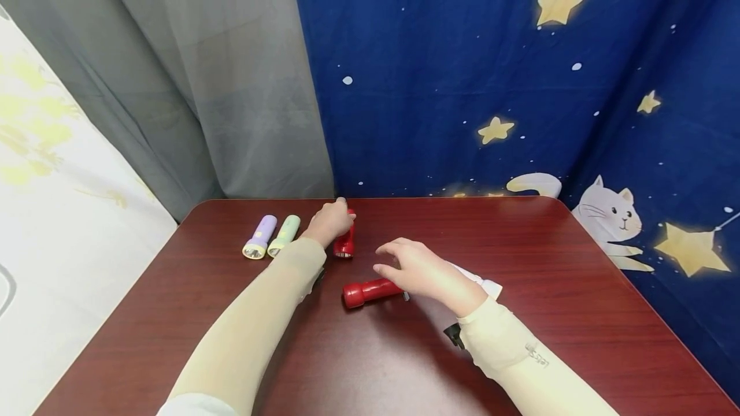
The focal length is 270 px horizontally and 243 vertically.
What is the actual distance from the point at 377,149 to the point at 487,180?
0.311 metres

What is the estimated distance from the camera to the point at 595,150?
0.634m

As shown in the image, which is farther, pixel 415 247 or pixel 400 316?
pixel 400 316

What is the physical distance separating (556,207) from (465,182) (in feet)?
0.823

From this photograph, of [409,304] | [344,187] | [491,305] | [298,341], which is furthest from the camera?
[344,187]

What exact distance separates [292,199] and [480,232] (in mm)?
501

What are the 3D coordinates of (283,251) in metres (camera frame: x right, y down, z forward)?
(-0.141, 0.075, 0.413)

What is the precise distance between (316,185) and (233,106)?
0.858ft

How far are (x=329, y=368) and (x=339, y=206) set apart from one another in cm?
30.3

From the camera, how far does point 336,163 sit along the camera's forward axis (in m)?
0.656

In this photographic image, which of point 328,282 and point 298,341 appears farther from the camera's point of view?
point 328,282

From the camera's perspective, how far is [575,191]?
74.6cm

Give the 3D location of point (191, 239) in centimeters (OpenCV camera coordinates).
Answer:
(-43.0, 8.3, 63.3)

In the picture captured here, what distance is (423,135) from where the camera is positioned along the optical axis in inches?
23.91

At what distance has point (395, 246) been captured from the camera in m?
0.414

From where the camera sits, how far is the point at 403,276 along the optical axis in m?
0.381

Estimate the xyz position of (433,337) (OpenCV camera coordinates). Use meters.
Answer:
(0.097, 0.249, 0.469)

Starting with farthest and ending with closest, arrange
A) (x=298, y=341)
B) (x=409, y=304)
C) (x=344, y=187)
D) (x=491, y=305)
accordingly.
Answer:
(x=344, y=187) → (x=409, y=304) → (x=298, y=341) → (x=491, y=305)

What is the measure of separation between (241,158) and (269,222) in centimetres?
19.6

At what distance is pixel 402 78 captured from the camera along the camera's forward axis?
517mm

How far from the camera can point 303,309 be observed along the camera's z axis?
50.0 centimetres

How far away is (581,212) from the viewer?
65.6 cm

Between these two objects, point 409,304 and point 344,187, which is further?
point 344,187
